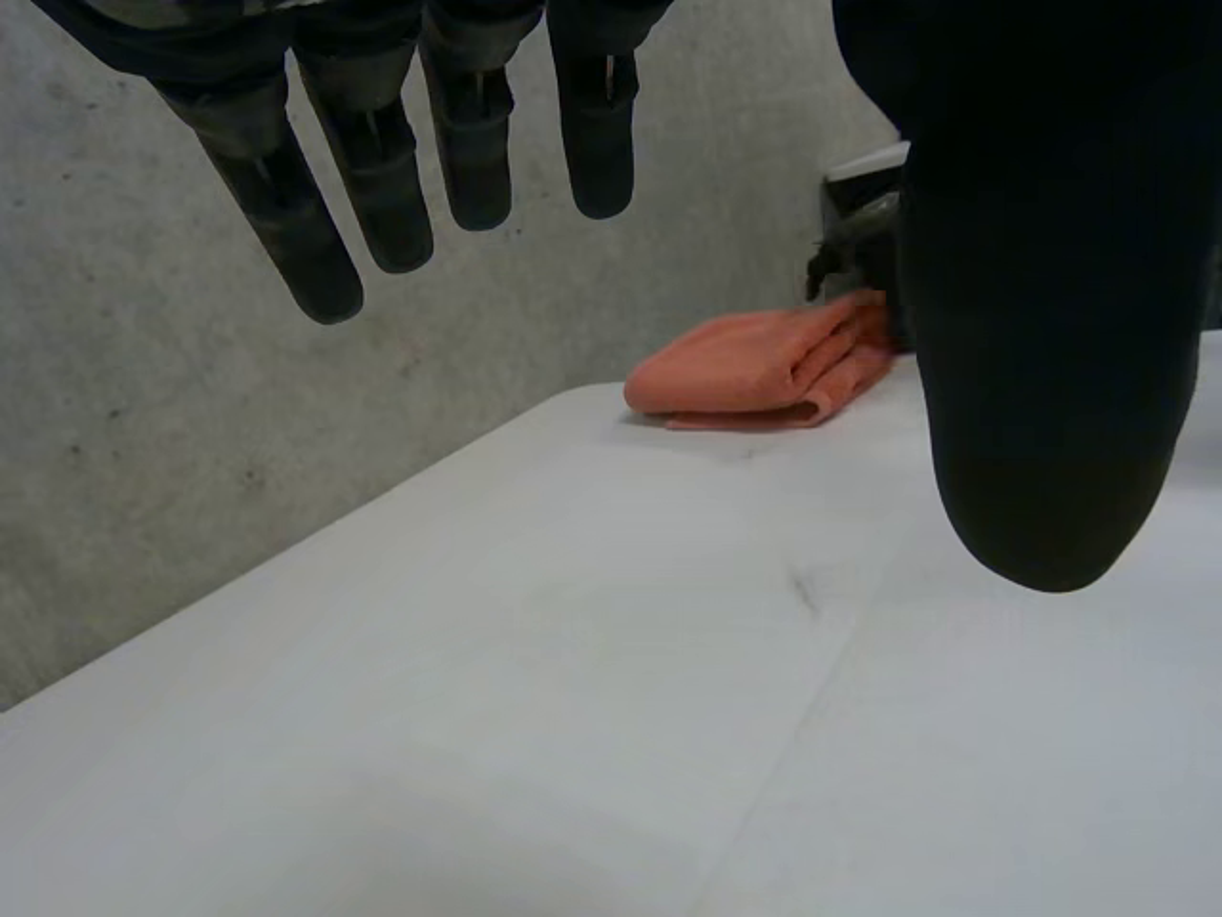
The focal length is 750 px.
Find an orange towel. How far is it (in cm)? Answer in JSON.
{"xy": [753, 371], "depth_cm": 61.3}
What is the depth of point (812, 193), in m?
1.618
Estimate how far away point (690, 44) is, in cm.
123.2
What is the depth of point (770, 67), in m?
1.454
